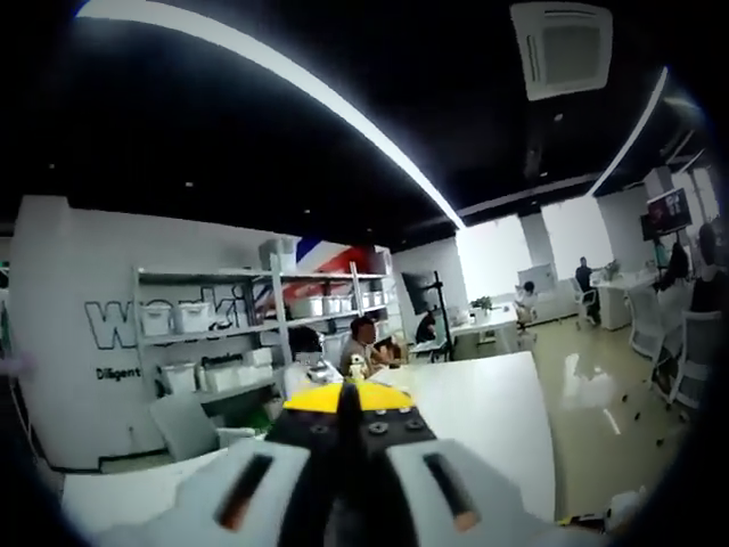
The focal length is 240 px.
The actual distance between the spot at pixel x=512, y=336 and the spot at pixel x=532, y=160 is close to 3.08m.
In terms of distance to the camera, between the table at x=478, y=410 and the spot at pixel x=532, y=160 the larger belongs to the spot at pixel x=532, y=160.
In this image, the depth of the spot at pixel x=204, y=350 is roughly 2.17m.
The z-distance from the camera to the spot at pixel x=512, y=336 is 2.96m.
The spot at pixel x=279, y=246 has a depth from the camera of 2.70m.
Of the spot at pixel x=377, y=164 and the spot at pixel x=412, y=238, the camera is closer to the spot at pixel x=377, y=164.
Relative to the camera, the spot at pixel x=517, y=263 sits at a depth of 4.92m.
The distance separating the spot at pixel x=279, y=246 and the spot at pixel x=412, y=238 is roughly 4.06m.
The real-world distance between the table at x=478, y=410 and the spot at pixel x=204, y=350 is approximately 2.61m.
